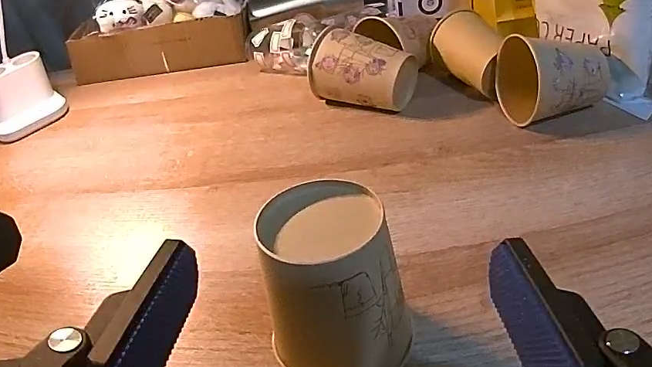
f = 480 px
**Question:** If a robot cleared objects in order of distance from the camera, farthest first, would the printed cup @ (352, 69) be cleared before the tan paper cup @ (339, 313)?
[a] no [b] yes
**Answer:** [b]

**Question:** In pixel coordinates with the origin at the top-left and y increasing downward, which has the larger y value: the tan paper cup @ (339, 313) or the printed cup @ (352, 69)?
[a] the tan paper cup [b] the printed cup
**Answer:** [a]

